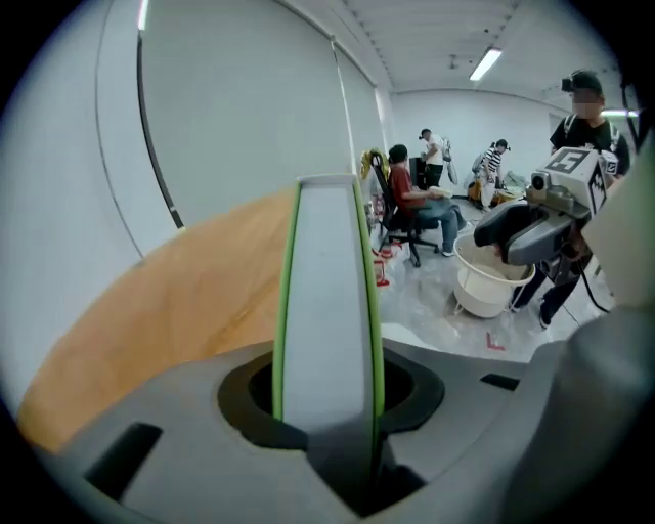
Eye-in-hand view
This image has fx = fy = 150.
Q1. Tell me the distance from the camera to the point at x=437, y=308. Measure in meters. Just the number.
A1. 1.022

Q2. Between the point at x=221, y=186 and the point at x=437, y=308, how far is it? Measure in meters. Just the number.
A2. 1.490

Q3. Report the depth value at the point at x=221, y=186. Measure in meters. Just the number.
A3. 0.448

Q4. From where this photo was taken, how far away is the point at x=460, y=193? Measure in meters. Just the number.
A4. 2.635

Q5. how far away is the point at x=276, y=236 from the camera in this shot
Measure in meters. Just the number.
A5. 0.433

